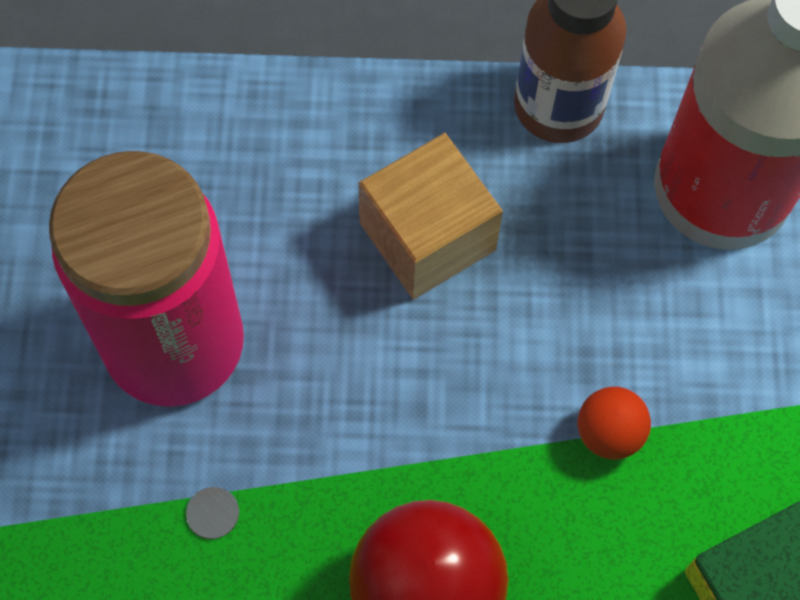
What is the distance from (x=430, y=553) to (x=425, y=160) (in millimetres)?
186

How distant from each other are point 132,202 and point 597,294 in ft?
0.798

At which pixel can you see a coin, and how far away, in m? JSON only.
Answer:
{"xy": [212, 513], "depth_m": 0.672}

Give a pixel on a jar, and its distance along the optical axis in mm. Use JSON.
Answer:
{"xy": [148, 276], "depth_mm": 566}

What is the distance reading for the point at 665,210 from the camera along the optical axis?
0.728 metres

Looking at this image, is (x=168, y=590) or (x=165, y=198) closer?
(x=165, y=198)

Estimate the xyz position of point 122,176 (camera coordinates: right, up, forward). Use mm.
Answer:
(-107, 48, 581)

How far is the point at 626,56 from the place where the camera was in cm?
108.2

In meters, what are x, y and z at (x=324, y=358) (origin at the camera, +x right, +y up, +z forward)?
(-0.035, -0.027, 0.702)

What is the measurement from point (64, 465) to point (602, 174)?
29.2 cm

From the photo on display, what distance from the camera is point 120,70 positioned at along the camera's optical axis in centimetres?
75.7

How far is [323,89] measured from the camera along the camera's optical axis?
75.5 centimetres

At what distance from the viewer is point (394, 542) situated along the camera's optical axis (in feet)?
1.994

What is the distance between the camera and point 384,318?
27.95 inches

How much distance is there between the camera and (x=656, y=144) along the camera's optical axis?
2.446 ft

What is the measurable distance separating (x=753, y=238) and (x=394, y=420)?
0.632 feet

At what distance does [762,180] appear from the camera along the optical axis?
65.4 cm

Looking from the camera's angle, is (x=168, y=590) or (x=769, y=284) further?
(x=769, y=284)

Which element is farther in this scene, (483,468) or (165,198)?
(483,468)
